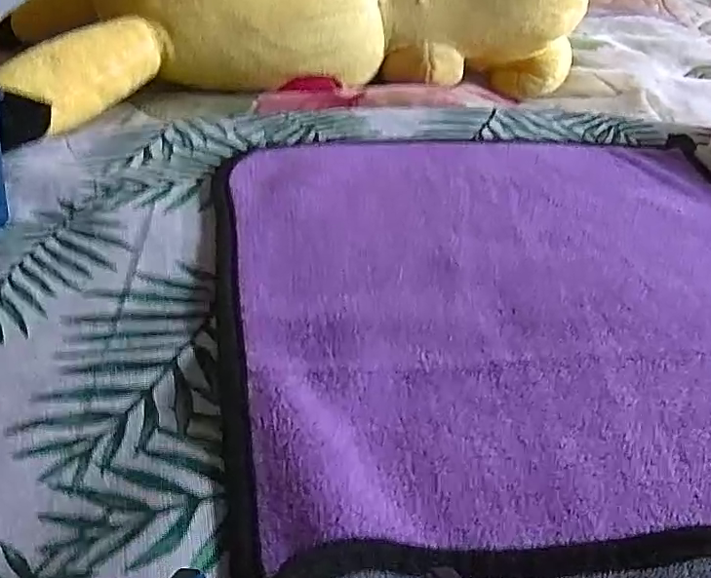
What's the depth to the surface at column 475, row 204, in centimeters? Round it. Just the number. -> 35
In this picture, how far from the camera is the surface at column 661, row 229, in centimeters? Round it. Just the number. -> 35
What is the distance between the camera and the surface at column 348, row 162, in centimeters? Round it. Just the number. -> 38
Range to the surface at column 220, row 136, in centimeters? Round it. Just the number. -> 42
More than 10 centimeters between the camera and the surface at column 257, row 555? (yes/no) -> yes
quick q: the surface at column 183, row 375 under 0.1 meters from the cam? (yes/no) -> no
